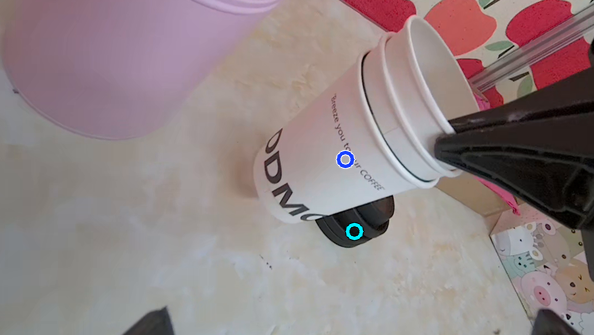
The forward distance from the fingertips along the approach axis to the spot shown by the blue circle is 11.7 centimetres.
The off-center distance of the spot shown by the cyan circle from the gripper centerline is 0.7 centimetres right.
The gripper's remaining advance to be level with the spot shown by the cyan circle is 19.9 centimetres.
